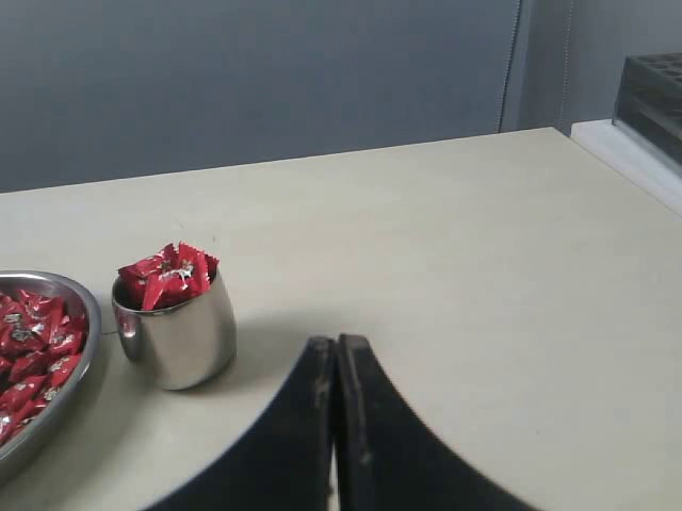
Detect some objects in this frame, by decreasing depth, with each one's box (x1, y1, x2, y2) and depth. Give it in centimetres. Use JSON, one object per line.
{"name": "red wrapped candy", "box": [18, 290, 65, 319], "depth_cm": 41.0}
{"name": "red wrapped candy", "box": [27, 300, 64, 344], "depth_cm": 39.1}
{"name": "red wrapped candy", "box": [60, 314, 88, 332], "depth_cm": 38.4}
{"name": "red wrapped candy", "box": [48, 327, 83, 360], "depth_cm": 36.8}
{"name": "red wrapped candy", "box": [9, 351, 50, 383], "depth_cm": 36.7}
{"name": "red wrapped candy", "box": [47, 355, 81, 388], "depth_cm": 35.3}
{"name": "red wrapped candy", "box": [34, 386, 60, 409], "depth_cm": 34.4}
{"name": "red wrapped candy", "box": [7, 400, 42, 440], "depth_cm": 33.2}
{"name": "stainless steel cup", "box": [112, 271, 236, 390], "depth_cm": 32.8}
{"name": "red wrapped candy", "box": [119, 242, 218, 311], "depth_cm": 32.7}
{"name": "round metal tray", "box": [0, 271, 101, 483], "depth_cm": 28.8}

